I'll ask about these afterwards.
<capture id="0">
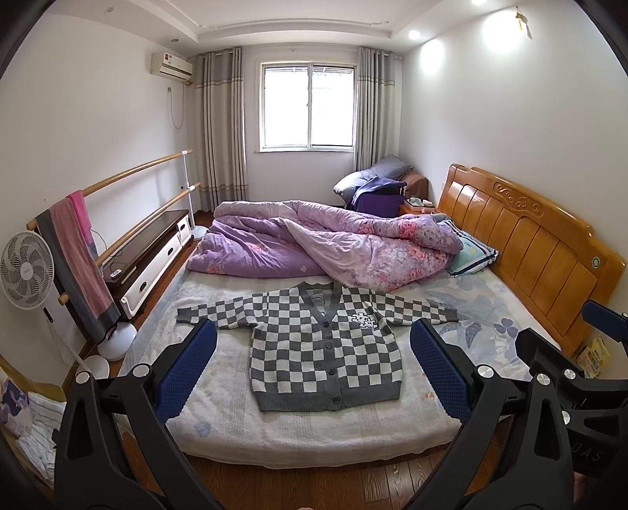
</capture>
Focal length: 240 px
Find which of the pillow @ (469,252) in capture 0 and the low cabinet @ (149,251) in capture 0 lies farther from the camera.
low cabinet
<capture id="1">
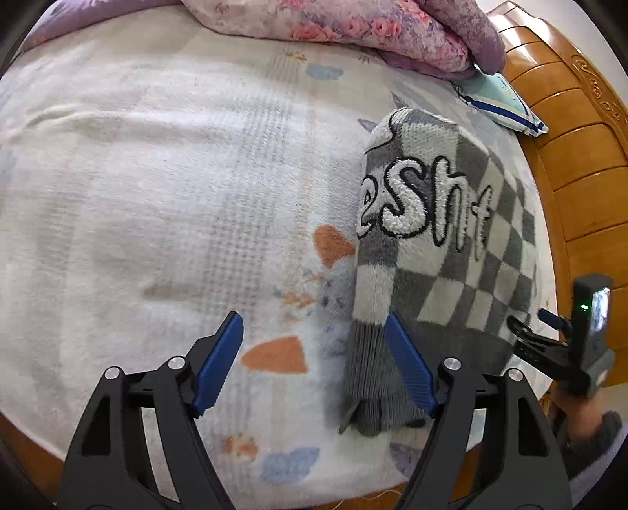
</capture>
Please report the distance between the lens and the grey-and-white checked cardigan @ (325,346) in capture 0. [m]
0.90
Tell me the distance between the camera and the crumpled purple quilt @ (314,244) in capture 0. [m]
1.37
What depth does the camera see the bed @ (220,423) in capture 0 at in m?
0.59
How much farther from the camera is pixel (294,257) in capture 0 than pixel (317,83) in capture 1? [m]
1.06
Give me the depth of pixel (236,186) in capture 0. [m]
3.43
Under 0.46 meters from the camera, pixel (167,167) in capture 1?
yes
